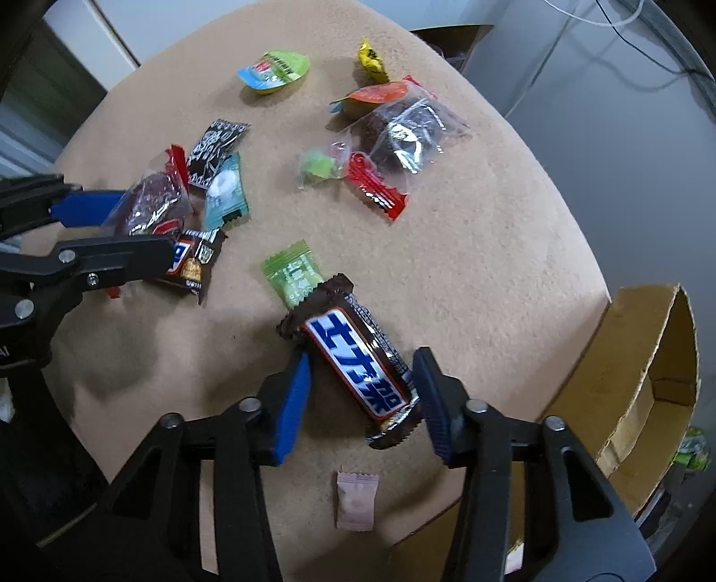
Depth reading at the spot at x=286, y=187 in centimetres? about 14 cm
Depth reading at the spot at x=414, y=176 in centimetres? about 14 cm
Depth reading at the spot at x=541, y=257 in centimetres? about 14 cm
Depth reading at the spot at x=256, y=443 in centimetres? about 6 cm
Depth reading at the spot at x=458, y=348 in centimetres? about 13 cm
Depth reading at the spot at x=302, y=118 in centimetres? about 14 cm
